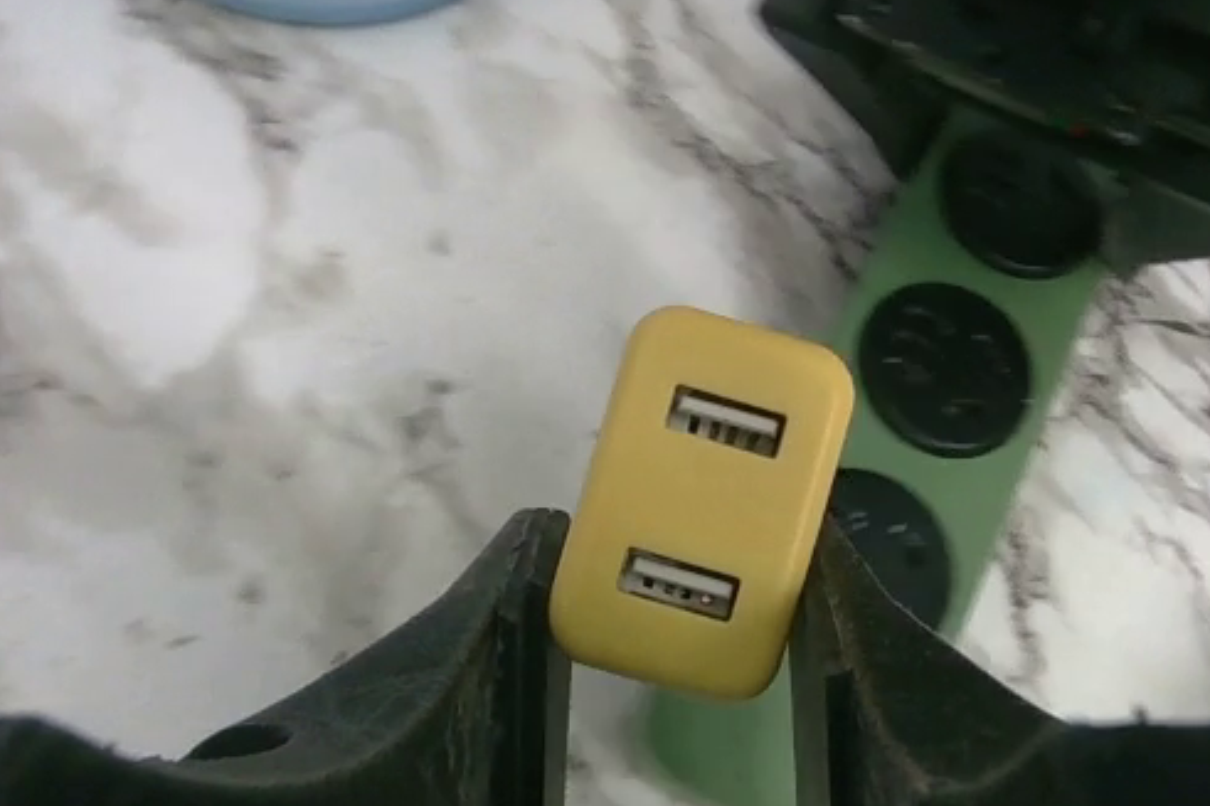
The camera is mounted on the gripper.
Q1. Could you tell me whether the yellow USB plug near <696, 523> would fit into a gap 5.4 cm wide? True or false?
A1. true

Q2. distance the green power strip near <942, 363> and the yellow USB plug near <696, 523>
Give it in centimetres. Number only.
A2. 10.8

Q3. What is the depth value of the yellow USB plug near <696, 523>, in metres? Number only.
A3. 0.114

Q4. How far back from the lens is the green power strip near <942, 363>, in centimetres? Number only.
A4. 21.0

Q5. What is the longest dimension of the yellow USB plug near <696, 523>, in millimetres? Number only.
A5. 40

